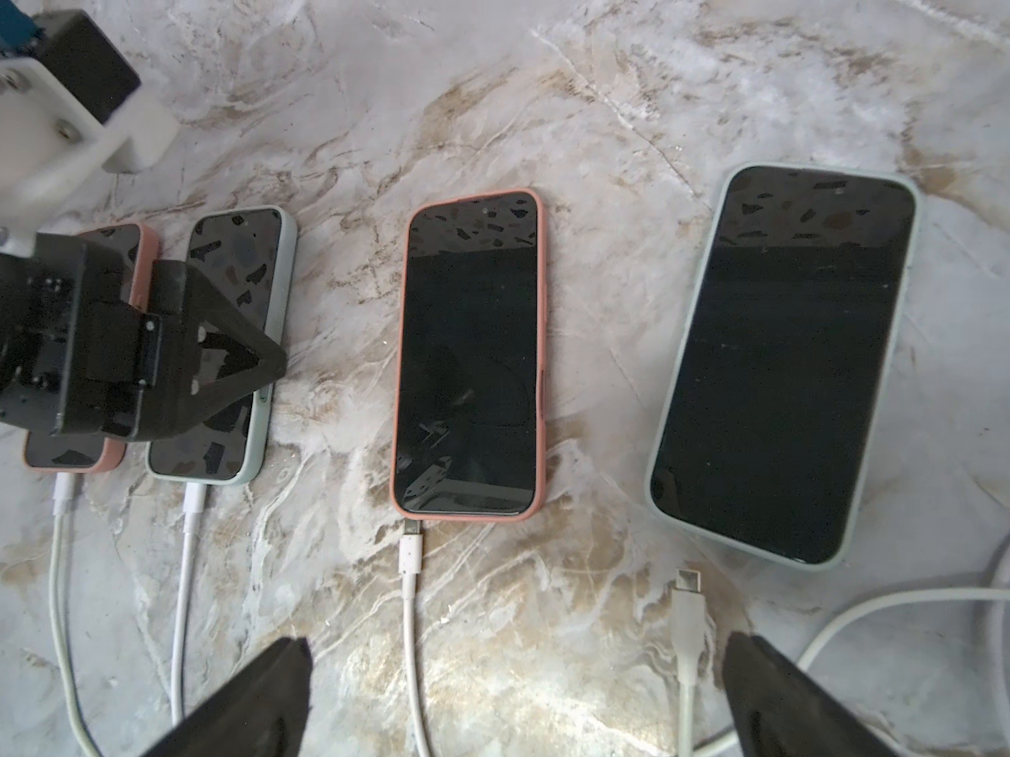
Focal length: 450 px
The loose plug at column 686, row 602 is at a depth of 0.155m.
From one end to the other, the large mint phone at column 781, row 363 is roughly 0.148m.
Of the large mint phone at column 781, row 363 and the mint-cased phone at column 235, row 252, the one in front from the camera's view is the large mint phone.
